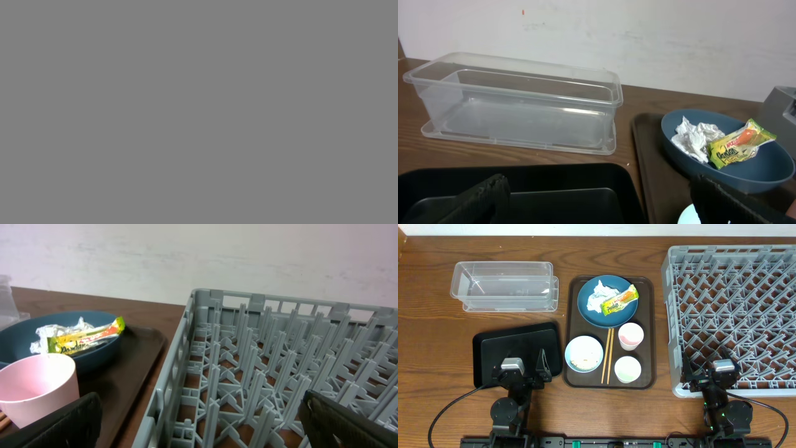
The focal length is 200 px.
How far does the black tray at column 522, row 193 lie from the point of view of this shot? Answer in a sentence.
The distance between the lens and the black tray at column 522, row 193 is 0.269m.
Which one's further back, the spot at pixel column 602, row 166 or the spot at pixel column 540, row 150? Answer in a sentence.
Of the spot at pixel column 602, row 166 and the spot at pixel column 540, row 150, the one sitting further away is the spot at pixel column 540, row 150.
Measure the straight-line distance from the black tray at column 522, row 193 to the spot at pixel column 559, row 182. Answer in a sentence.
From the black tray at column 522, row 193 to the spot at pixel column 559, row 182 it is 0.051m.
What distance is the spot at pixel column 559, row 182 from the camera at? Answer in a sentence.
Along the camera's viewing axis, the spot at pixel column 559, row 182 is 0.275m out.
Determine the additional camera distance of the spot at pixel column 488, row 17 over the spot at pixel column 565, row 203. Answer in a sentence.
The camera's distance to the spot at pixel column 488, row 17 is greater than its distance to the spot at pixel column 565, row 203 by 0.267m.
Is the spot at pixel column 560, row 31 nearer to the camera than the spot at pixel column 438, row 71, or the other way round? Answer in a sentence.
Of the two, the spot at pixel column 438, row 71 and the spot at pixel column 560, row 31, the one nearest the camera is the spot at pixel column 438, row 71.
